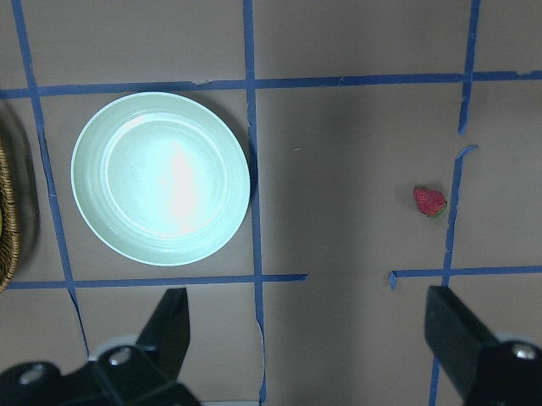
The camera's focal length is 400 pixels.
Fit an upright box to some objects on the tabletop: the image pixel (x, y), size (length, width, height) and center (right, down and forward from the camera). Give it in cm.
1. red strawberry: [431, 203], [3.4, 2.9, 2.7], [18.3, -0.2, 46.0] cm
2. light green plate: [159, 178], [19.4, 19.3, 2.2], [-12.3, -2.4, 45.8] cm

